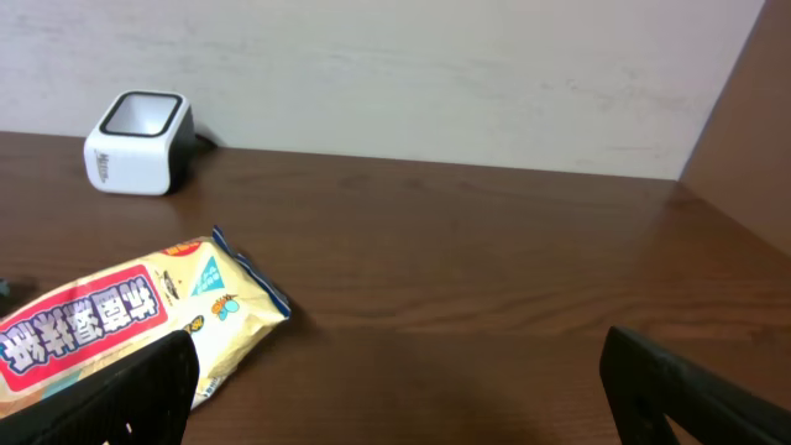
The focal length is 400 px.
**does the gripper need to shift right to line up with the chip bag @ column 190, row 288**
no

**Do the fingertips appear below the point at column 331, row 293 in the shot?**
Yes.

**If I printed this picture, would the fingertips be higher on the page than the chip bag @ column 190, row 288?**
No.

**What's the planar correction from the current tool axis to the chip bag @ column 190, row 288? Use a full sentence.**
In the gripper's frame, pointing the fingers straight at the chip bag @ column 190, row 288 calls for a shift of 137 millimeters to the left and 83 millimeters down.

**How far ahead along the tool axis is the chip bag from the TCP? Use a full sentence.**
The fingertips would come level with the chip bag after a forward move of 154 millimeters.

